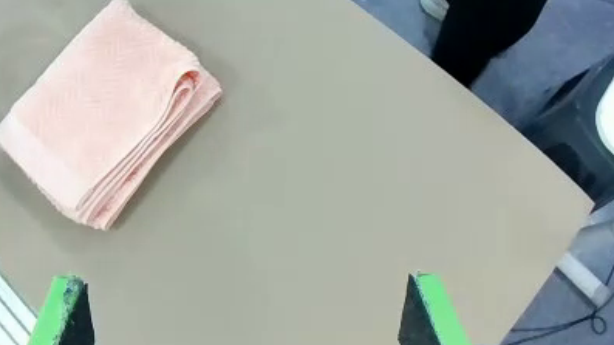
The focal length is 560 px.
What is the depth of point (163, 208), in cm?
71.0
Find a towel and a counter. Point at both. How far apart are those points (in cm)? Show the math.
Towel: at (109, 112), depth ≈ 68.9 cm
Counter: at (347, 180), depth ≈ 68.7 cm
Offset across the image ≈ 30.9 cm
Depth offset = 68.9 - 68.7 = 0.2 cm
Distance = √(offset across the image² + depth offset²) = √(30.9² + 0.2²) = 30.9 cm
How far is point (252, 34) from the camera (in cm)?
75.3
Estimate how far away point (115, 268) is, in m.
0.698
